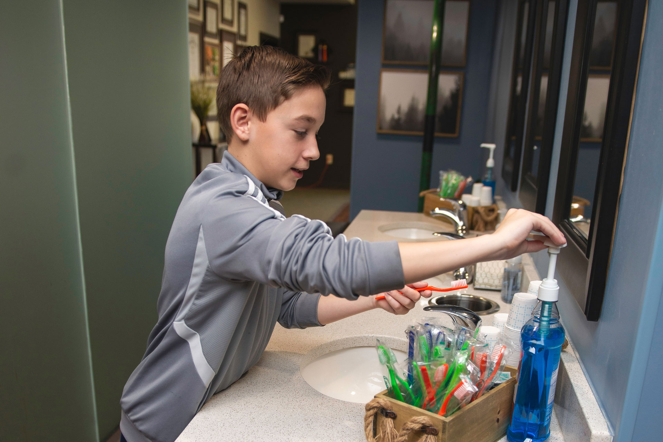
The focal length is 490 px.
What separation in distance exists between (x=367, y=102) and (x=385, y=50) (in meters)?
0.41

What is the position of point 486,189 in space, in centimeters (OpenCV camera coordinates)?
(72, -15, 231)

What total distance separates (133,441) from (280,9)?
26.6 ft

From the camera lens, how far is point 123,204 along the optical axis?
1.92m

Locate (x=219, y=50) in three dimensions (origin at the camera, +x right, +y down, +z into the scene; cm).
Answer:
(-128, -195, 565)

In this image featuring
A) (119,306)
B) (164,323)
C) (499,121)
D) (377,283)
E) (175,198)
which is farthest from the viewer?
(499,121)

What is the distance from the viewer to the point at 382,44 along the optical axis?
3727 mm

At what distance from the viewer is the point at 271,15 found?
764cm

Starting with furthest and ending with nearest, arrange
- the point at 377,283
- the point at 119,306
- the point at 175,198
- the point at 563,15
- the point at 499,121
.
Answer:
the point at 499,121, the point at 175,198, the point at 119,306, the point at 563,15, the point at 377,283

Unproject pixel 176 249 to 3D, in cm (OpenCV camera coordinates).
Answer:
(-27, 5, 87)

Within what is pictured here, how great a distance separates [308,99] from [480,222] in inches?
61.3

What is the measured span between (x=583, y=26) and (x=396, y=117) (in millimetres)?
2778

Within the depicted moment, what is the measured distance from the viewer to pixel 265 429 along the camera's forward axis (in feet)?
2.76

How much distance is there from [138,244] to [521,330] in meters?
1.62

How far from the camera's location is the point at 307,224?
0.73 m

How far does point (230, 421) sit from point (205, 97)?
157 inches

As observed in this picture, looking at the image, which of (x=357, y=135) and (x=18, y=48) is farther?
(x=357, y=135)

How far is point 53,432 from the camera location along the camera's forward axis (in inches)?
66.7

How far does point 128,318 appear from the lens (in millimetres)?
2035

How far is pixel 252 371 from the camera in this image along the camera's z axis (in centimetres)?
104

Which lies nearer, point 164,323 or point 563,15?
point 164,323

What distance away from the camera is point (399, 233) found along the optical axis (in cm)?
258
